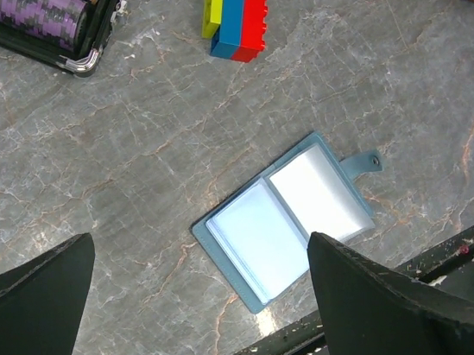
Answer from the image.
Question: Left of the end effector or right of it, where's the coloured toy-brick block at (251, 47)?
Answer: Right.

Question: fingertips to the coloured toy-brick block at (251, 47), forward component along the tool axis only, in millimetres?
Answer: 225 mm.

